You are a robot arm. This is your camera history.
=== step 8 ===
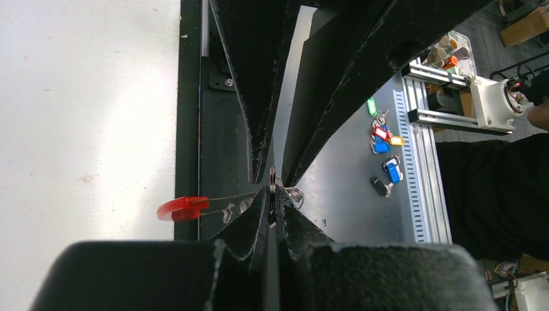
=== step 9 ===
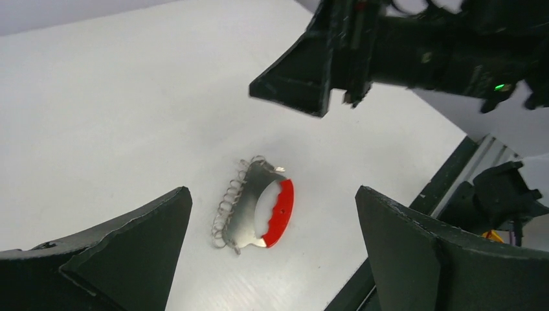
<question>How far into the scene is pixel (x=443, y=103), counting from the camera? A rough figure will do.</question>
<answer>72cm</answer>
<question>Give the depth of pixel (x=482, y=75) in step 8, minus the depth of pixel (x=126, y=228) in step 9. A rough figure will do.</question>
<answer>255cm</answer>
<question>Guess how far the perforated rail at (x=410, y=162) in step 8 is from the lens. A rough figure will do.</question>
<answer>66cm</answer>
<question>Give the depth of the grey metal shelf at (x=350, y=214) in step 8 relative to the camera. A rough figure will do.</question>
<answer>55cm</answer>
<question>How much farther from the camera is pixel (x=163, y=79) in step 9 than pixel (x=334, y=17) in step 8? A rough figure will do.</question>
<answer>44cm</answer>
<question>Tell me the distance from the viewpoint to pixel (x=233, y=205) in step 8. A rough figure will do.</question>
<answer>45cm</answer>
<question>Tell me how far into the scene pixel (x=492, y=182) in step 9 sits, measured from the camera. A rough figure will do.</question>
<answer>42cm</answer>
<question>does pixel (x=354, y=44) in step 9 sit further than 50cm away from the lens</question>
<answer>no</answer>
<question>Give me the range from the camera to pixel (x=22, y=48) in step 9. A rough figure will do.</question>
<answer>50cm</answer>
